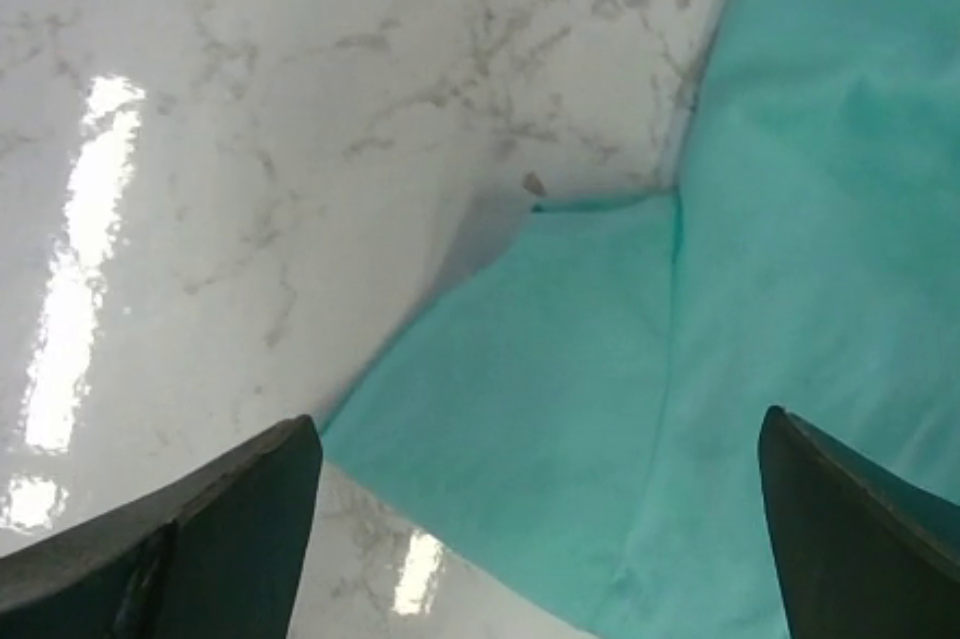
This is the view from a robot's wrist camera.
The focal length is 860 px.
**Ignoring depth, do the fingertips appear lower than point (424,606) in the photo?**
no

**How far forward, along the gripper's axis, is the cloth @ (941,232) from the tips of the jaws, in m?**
0.192m

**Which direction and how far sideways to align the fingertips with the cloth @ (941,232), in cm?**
17.8cm right

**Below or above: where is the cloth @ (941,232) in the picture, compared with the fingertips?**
above

